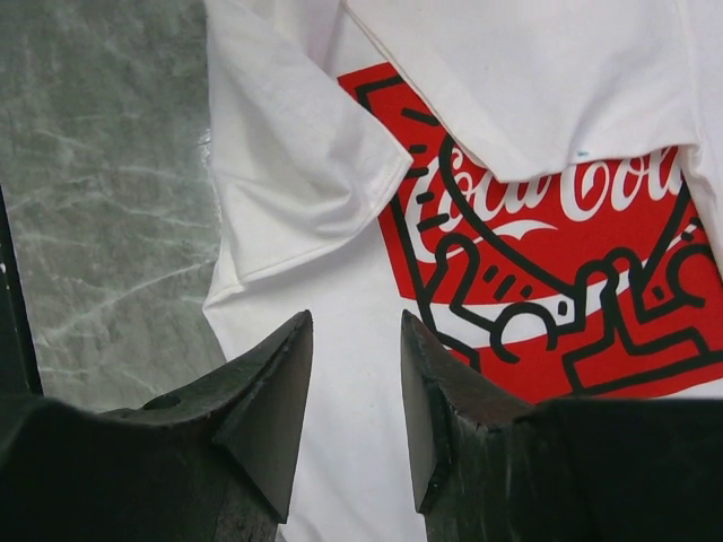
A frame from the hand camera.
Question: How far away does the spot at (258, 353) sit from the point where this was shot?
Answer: roughly 10.6 centimetres

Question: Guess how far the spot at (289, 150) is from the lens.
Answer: roughly 23.6 centimetres

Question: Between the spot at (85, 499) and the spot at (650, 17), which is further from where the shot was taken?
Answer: the spot at (650, 17)

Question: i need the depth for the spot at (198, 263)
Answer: roughly 29.1 centimetres

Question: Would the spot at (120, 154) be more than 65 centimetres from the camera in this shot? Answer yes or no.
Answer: no

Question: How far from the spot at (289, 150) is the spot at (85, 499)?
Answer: roughly 21.4 centimetres

